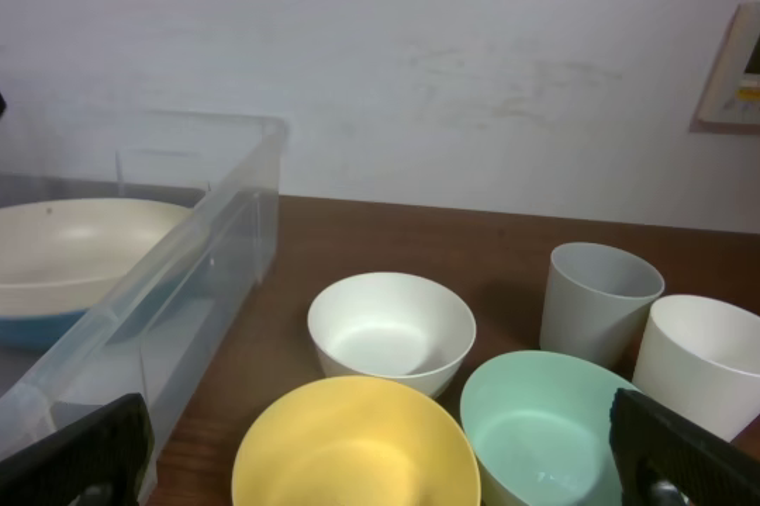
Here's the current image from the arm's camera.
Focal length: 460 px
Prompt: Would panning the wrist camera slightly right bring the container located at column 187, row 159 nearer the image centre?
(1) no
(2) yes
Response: 1

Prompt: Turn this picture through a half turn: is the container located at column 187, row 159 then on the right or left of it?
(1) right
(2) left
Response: 1

